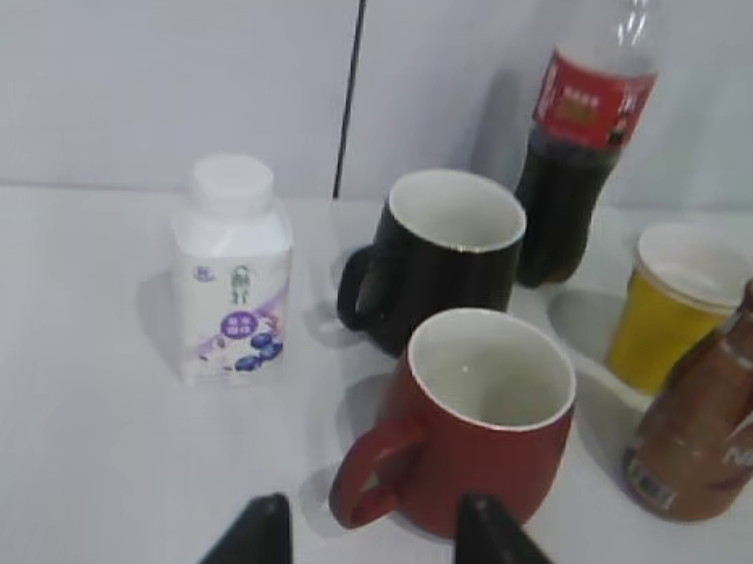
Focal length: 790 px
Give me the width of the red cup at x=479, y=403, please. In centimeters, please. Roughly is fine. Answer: About 8cm across.
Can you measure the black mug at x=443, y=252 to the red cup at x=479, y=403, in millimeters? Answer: Approximately 82mm.
